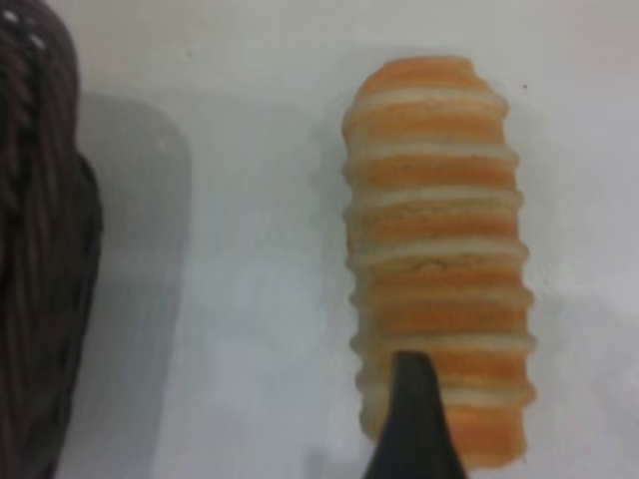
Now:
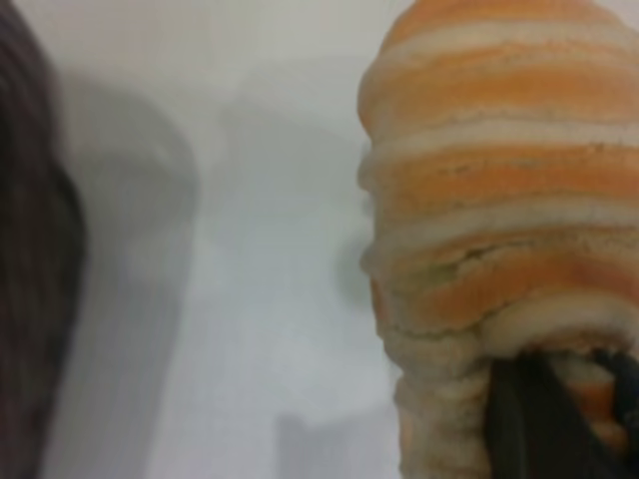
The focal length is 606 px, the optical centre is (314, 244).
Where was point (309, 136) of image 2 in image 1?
[278, 114]
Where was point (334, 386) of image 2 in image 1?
[325, 320]
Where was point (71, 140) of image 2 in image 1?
[82, 142]
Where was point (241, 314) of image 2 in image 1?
[238, 269]
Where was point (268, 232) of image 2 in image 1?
[253, 197]
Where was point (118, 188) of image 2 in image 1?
[124, 176]
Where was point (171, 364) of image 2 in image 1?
[183, 318]
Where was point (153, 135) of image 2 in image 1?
[149, 130]
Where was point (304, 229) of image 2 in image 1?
[283, 191]
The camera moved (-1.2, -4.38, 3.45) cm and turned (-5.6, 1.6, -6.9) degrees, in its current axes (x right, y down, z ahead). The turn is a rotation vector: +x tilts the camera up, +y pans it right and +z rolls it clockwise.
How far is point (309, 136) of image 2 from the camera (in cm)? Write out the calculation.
Match in image 1: (278, 114)
Lens distortion: small
Corrected for the turn = (278, 114) rotated by (5.6, -1.6, 6.9) degrees = (280, 46)
Parallax in y = 46 − 136 = -90 px
Pixels from centre = 46 − 244 = -198 px
Depth = (focal length × move down − pixels from centre × move ahead) / parallax = (606 × (-4.38) − (-198) × 3.45) / (-90) = (-2654.28 − (-683.1)) / (-90) = -1971.18 / (-90) = 21.9 cm
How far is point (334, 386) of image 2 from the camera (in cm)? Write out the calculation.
Match in image 1: (325, 320)
Lens distortion: small
Corrected for the turn = (325, 320) rotated by (5.6, -1.6, 6.9) degrees = (302, 260)
Parallax in y = 260 − 386 = -126 px
Pixels from centre = 260 − 244 = 16 px
Depth = (focal length × move down − pixels from centre × move ahead) / parallax = (606 × (-4.38) − 16 × 3.45) / (-126) = (-2654.28 − 55.2) / (-126) = -2709.48 / (-126) = 21.5 cm
